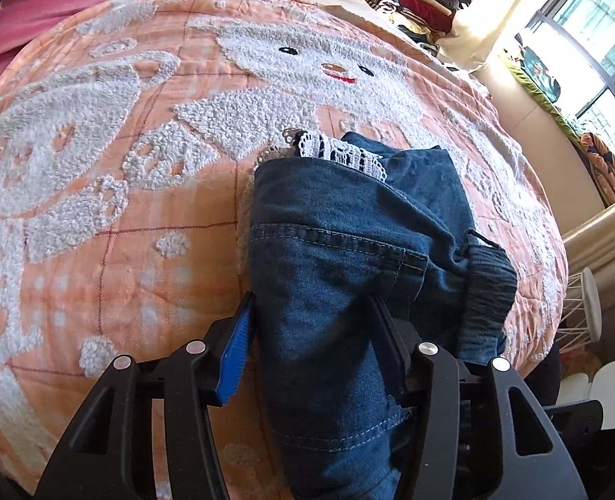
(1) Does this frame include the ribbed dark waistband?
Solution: Yes
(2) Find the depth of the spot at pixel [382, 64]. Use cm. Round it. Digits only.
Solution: 32
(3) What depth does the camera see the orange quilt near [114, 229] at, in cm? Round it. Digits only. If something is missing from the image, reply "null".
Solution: 12
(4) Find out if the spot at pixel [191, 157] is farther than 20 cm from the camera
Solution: No
